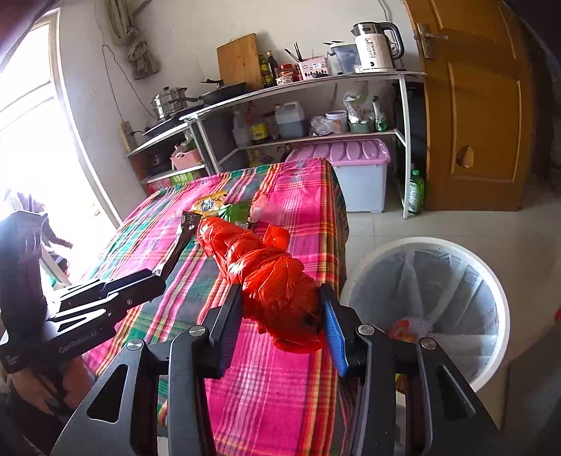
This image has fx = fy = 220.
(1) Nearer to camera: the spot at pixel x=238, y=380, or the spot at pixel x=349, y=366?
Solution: the spot at pixel x=349, y=366
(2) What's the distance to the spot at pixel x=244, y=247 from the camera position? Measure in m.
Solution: approximately 0.135 m
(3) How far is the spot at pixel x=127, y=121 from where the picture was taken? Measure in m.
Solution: approximately 1.079 m
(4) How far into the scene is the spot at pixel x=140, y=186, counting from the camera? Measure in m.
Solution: approximately 1.357 m
